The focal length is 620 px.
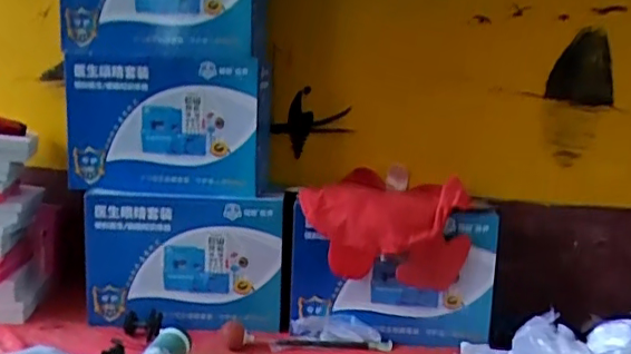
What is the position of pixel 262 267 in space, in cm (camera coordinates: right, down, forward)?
(-12.2, 20.9, 142.5)

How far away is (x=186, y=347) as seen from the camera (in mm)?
1291

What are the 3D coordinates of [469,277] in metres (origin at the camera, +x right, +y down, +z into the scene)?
(0.354, 0.231, 1.423)

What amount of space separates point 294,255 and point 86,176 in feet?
1.75

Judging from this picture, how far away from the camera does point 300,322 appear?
4.684 feet

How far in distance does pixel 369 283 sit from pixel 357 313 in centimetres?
8.7

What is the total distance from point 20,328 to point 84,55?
64.3cm

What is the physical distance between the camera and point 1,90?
1.69 m

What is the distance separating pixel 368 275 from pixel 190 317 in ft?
1.42

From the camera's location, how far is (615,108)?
1.73 metres

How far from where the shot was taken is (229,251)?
1.43 m

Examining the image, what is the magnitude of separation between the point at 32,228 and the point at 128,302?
356mm

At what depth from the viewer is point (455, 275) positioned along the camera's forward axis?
1.42 meters

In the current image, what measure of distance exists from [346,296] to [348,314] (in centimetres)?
4.3

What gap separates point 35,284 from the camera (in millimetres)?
1538

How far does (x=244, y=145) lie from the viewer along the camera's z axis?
54.36 inches

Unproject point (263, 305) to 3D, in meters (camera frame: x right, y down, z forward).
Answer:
(-0.120, 0.299, 1.440)

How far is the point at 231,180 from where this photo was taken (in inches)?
55.45
